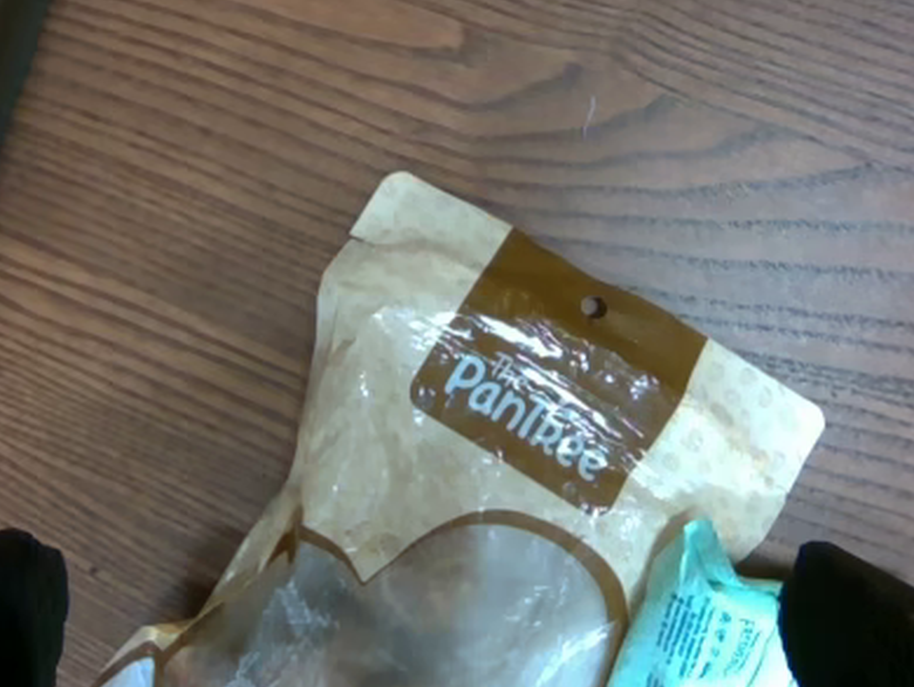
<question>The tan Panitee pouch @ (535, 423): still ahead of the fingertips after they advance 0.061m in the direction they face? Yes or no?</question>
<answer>yes</answer>
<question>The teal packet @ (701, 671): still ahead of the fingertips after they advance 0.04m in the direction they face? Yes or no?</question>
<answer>yes</answer>
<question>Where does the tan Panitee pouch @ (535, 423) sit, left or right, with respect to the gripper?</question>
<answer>right</answer>
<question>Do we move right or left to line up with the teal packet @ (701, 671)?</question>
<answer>right</answer>
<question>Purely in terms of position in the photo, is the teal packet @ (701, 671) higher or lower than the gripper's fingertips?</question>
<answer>lower</answer>
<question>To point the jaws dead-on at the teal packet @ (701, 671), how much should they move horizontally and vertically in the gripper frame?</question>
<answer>right by 0.078m, down by 0.107m</answer>
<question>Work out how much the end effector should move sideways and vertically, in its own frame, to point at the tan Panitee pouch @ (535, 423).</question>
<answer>right by 0.036m, down by 0.056m</answer>
